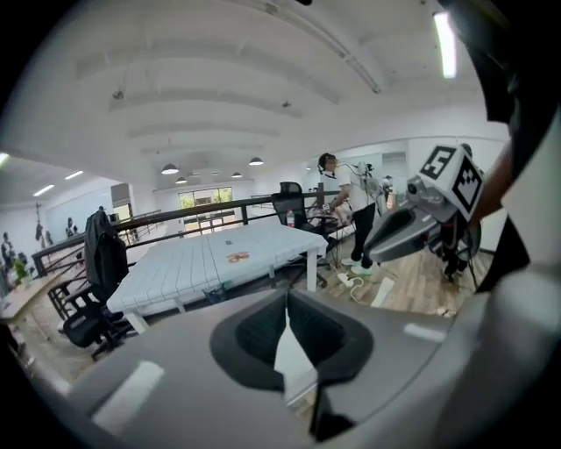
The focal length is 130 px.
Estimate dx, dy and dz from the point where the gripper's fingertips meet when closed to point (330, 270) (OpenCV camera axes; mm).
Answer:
(607, 554, 1517)

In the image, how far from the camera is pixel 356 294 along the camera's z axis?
1.165m

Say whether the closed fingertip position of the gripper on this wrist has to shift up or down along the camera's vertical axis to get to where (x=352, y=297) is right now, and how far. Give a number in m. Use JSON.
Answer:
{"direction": "down", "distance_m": 0.682}

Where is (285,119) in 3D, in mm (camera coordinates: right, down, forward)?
(72, -3446, 3669)

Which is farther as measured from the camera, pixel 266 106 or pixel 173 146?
pixel 173 146

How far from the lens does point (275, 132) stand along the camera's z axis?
4.404 metres

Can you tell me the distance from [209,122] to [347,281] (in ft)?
16.418

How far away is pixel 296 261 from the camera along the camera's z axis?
1.712m

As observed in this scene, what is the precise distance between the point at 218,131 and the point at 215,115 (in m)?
0.797

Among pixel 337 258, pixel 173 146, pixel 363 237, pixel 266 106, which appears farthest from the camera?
pixel 173 146

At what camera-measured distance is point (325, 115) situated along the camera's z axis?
3.058 m

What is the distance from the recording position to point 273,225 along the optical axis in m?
1.223

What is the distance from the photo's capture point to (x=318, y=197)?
2.093m

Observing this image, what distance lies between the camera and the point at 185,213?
108.6cm

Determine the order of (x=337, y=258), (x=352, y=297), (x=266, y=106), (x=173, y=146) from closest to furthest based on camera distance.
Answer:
(x=352, y=297) < (x=337, y=258) < (x=266, y=106) < (x=173, y=146)

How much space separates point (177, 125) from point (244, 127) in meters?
2.123

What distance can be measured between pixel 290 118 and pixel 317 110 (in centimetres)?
91.7

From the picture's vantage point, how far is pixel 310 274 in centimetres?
95.6

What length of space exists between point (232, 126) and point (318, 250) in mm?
4702

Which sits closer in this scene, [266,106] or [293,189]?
[293,189]

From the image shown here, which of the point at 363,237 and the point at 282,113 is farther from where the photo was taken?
the point at 282,113

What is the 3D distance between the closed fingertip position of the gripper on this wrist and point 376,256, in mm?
126

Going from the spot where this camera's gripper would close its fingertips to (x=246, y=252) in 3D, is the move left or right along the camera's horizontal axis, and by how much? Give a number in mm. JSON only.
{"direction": "left", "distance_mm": 210}

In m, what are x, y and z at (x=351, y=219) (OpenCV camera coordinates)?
(0.815, -0.057, 1.480)

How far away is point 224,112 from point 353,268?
4.642 metres

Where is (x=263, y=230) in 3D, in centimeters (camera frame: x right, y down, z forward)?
(-16.8, 5.0, 111.2)

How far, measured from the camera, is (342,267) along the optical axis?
1.654m
